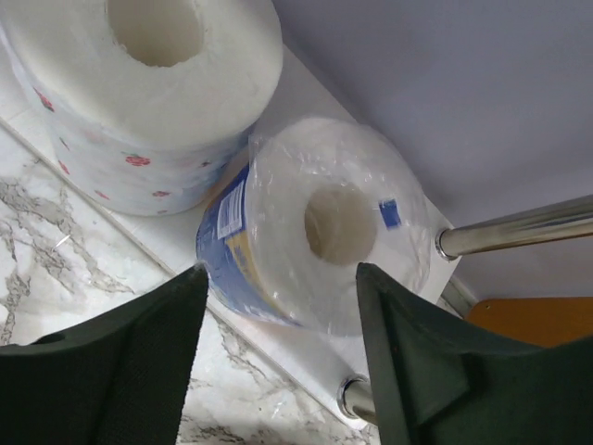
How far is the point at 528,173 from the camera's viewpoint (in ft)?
0.891

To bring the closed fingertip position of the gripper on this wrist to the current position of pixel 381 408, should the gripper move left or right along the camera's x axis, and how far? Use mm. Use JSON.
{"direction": "right", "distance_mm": 32}

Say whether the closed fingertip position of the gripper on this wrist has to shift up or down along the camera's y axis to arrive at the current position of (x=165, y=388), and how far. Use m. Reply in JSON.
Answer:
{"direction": "down", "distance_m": 0.026}

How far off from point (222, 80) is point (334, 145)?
5.7 centimetres

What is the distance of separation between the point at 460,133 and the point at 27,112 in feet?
0.993

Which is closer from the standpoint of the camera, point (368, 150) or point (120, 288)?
point (368, 150)

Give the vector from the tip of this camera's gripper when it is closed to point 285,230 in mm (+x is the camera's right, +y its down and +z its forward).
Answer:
(1, -17, 4)

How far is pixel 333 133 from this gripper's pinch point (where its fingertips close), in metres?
0.069

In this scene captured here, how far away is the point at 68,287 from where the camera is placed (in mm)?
265

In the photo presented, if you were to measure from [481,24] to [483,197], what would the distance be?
0.144 m

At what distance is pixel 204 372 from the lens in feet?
0.954

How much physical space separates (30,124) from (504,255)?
394 mm

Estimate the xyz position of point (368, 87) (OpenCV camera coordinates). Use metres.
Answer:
(0.058, -0.118, 0.305)

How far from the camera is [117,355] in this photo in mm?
74

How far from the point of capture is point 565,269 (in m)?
0.308

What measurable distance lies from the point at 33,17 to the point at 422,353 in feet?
0.519

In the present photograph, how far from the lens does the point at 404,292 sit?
0.108 m

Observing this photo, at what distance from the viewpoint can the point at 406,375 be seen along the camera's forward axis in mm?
85

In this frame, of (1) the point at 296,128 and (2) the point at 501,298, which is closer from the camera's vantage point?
(1) the point at 296,128

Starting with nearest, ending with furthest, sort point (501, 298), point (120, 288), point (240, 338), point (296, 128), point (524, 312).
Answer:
point (296, 128) < point (120, 288) < point (240, 338) < point (524, 312) < point (501, 298)

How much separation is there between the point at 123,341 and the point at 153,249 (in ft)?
0.549

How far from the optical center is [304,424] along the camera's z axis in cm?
31.4

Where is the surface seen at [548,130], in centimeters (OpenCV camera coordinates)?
(16.6, -6.5, 23.9)

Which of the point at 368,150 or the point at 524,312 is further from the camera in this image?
the point at 524,312

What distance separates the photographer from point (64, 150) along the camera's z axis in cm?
17.3

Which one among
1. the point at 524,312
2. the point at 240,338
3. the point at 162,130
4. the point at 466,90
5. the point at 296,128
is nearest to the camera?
the point at 162,130

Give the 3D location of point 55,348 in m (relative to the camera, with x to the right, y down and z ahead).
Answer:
(-0.046, 0.022, 0.067)
